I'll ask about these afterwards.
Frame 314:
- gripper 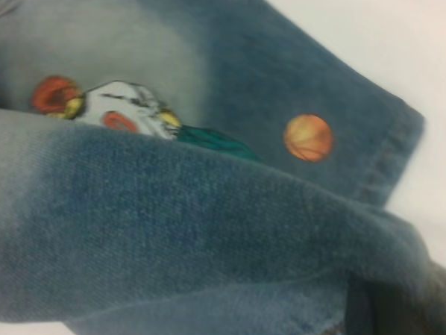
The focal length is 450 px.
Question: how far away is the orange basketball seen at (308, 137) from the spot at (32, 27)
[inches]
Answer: around 7.6 inches

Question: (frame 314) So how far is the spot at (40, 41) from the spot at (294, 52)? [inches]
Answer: around 6.5 inches

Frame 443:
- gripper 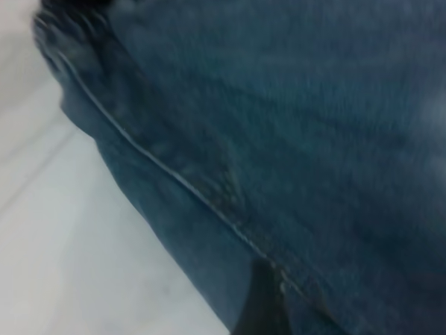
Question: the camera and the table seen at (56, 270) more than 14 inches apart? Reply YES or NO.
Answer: NO

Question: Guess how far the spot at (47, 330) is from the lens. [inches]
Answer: around 9.2 inches

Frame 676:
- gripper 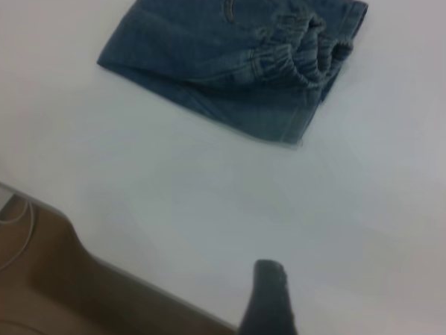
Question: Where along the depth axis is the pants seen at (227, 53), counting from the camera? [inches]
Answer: around 19.9 inches

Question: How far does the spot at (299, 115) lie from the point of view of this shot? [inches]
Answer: around 20.2 inches

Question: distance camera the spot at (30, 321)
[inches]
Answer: around 48.3 inches

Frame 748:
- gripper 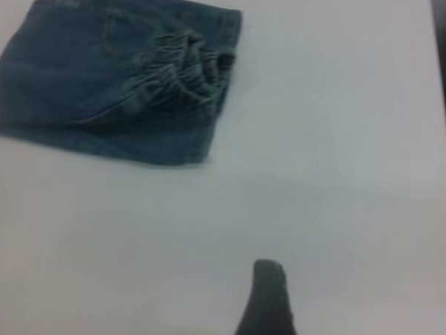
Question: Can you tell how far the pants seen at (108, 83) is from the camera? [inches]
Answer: around 19.1 inches

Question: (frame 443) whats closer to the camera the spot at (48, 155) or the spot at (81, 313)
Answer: the spot at (81, 313)

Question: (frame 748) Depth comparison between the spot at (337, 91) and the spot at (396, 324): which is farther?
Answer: the spot at (337, 91)

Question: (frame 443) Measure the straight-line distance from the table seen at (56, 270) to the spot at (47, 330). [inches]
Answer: around 1.2 inches

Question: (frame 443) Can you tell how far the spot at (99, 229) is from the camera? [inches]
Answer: around 9.9 inches

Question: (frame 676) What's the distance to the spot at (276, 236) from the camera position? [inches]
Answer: around 17.7 inches

